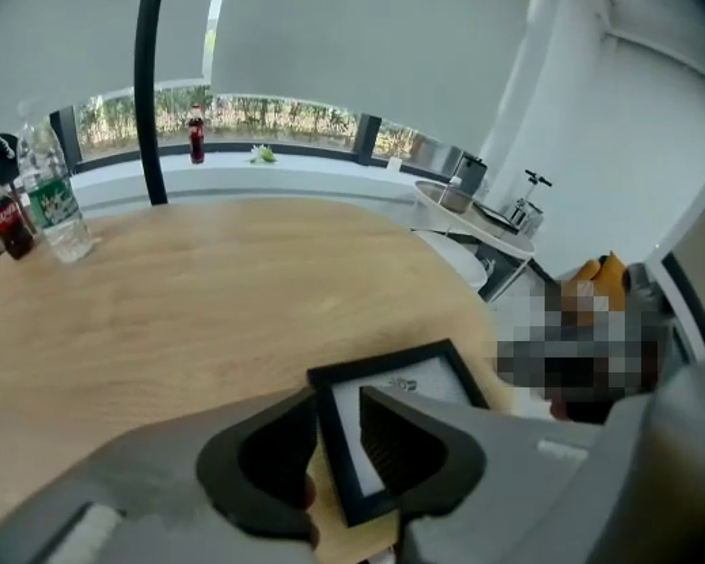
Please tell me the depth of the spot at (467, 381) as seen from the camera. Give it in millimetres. 174
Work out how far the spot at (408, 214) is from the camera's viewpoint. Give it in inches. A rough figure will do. 48
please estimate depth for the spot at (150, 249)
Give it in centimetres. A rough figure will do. 19
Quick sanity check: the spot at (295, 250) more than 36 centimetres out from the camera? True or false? False
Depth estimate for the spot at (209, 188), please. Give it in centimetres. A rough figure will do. 68
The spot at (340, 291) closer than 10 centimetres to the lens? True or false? False
